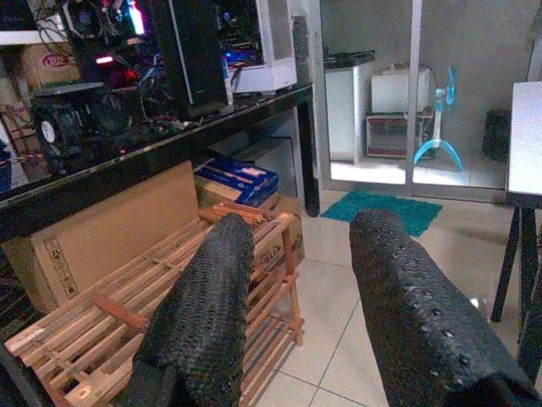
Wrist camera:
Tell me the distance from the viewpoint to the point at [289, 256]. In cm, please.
98.0 cm
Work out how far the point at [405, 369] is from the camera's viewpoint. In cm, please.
6.5 cm
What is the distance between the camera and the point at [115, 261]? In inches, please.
32.4 in
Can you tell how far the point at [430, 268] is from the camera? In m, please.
0.070 m
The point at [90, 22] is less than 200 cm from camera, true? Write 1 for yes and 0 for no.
1
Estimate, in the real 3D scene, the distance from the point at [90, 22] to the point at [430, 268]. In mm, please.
1282 mm
